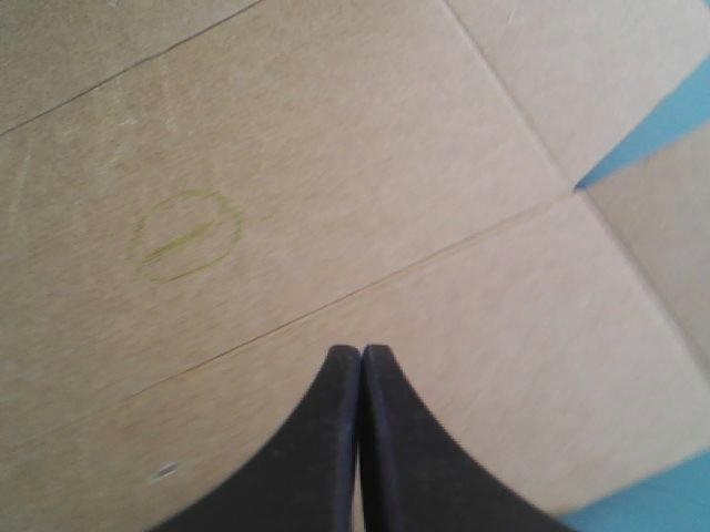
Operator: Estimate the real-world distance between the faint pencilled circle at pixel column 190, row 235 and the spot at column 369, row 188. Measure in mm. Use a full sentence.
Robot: Between the faint pencilled circle at pixel column 190, row 235 and the spot at column 369, row 188, the distance is 102 mm.
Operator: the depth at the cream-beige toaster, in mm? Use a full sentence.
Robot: I don't see the cream-beige toaster anywhere in the frame.
